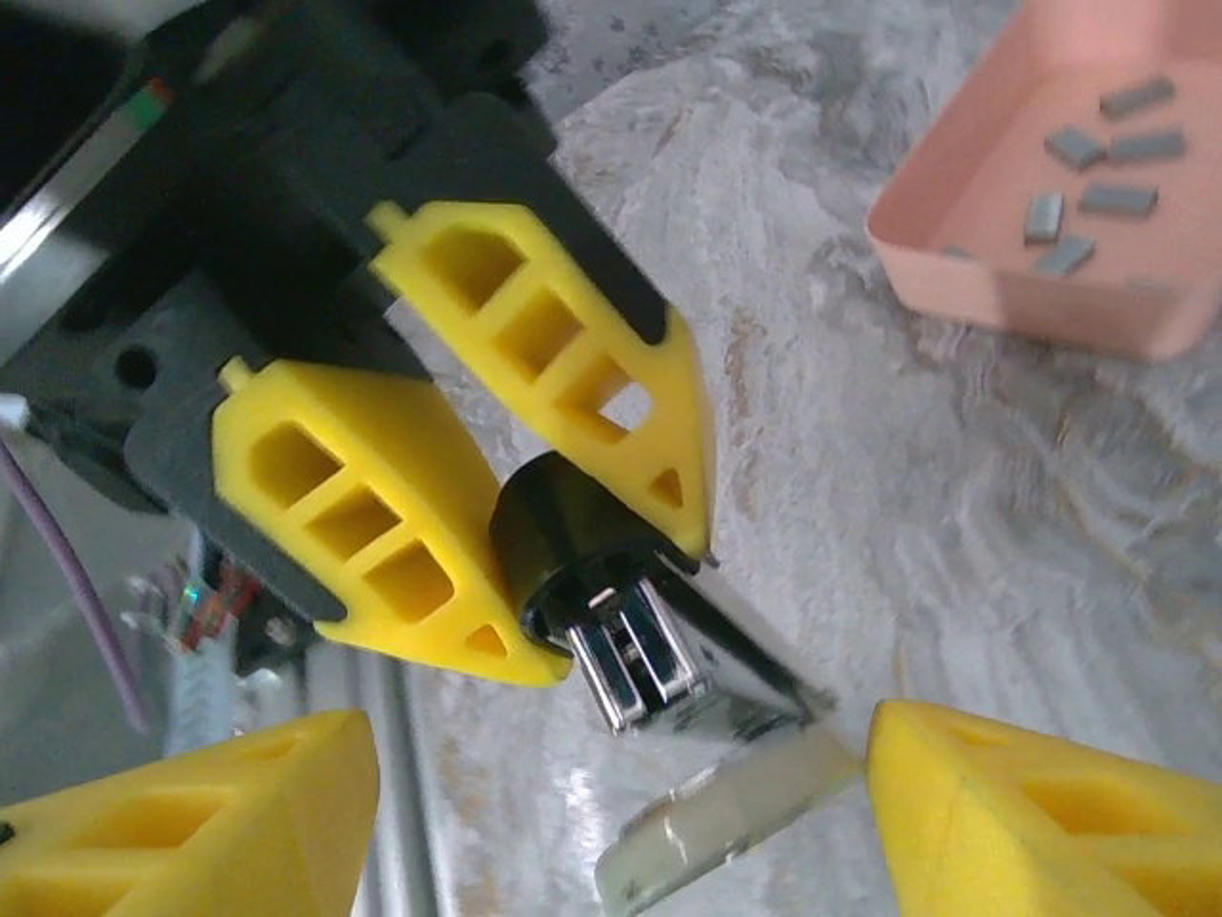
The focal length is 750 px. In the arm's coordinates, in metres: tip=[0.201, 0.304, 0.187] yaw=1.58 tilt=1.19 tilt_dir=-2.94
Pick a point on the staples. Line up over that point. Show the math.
Staples: pixel (1112, 197)
Going straight down, the gripper lands at: (640, 755)
Gap right in the picture ≈ 0.158 m
Gap up in the picture ≈ 0.248 m
Picture right, in the arm's axes = (cos(yaw), sin(yaw)) = (cos(1.58), sin(1.58)) = (-0.009, 1.000)
Picture up, in the arm's axes = (-sin(yaw), cos(yaw)) = (-1.000, -0.009)
Move = gap right · picture right + gap up · picture up = 0.158 · (-0.009, 1.000) + 0.248 · (-1.000, -0.009) = (-0.249, 0.156) m
New position = tip + move = (0.201, 0.304) + (-0.249, 0.156) = (-0.048, 0.460) m
Distance to move = √((-0.249)² + 0.156²) = 0.294 m
Lined up before the move (within 0.02 m)? 0.294 ≥ 0.02, so no
